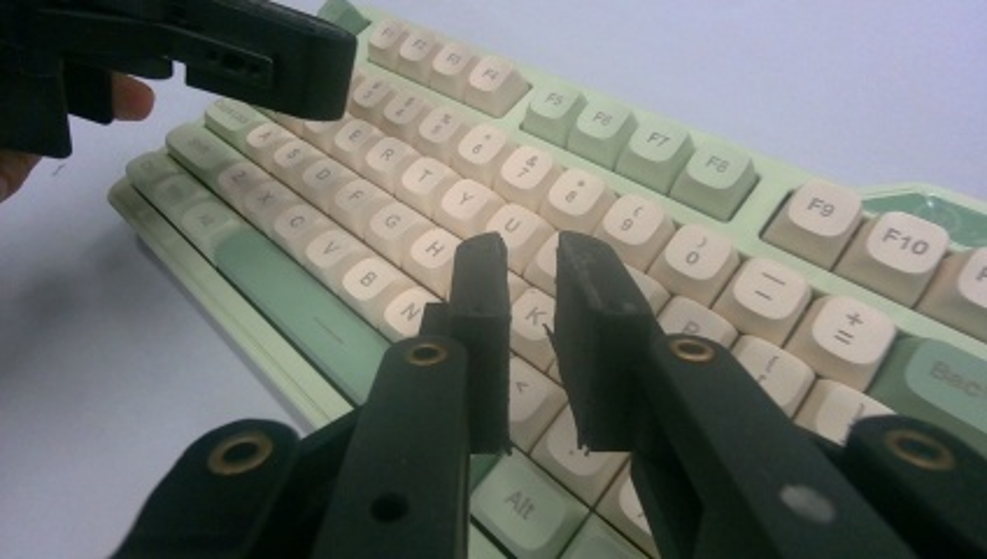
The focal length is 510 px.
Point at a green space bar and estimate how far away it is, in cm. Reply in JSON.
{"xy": [313, 320], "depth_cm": 14.5}
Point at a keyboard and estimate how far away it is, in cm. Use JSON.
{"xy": [303, 217], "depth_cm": 16.6}
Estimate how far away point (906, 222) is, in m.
0.119
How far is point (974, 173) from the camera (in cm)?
17.1
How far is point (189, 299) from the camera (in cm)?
19.3
